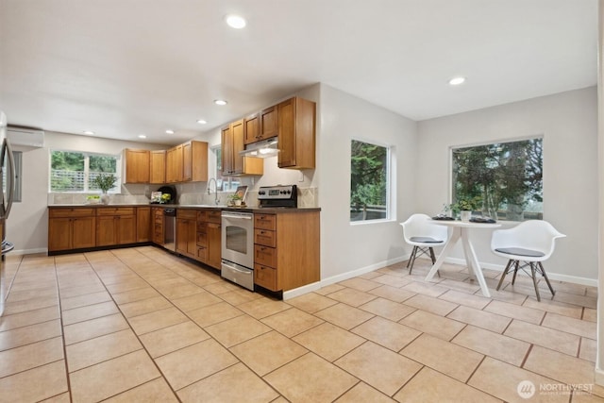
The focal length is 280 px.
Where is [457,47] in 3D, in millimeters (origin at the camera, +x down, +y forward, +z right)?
(-1391, 2490, 1404)

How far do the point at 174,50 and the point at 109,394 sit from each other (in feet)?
8.70

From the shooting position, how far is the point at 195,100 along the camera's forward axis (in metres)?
3.81

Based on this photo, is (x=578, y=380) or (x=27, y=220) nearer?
(x=578, y=380)

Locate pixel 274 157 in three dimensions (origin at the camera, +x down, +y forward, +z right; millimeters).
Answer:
(-641, 3982, -403)

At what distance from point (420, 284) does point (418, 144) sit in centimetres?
256

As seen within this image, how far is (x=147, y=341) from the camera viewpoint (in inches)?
79.6

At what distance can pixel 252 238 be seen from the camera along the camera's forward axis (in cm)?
308

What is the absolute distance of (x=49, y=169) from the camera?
542 centimetres

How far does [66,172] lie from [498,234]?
7.73 meters

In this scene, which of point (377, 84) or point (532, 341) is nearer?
point (532, 341)

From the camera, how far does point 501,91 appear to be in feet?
11.3

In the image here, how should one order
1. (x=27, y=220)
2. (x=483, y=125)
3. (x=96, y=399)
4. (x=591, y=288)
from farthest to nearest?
(x=27, y=220) → (x=483, y=125) → (x=591, y=288) → (x=96, y=399)

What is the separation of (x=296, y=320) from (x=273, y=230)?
0.89m

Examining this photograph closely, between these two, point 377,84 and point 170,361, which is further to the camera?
point 377,84

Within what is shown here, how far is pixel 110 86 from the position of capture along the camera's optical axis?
3.31 metres

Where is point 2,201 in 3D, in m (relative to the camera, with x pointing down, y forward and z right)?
(0.00, 2.34, -2.55)

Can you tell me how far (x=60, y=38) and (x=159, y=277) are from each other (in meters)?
2.71

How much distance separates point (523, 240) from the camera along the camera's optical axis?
135 inches

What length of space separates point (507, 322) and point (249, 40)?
328 centimetres

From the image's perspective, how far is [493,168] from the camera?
162 inches

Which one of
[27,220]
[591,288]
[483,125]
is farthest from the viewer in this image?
[27,220]

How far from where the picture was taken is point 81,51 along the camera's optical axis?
2.54m
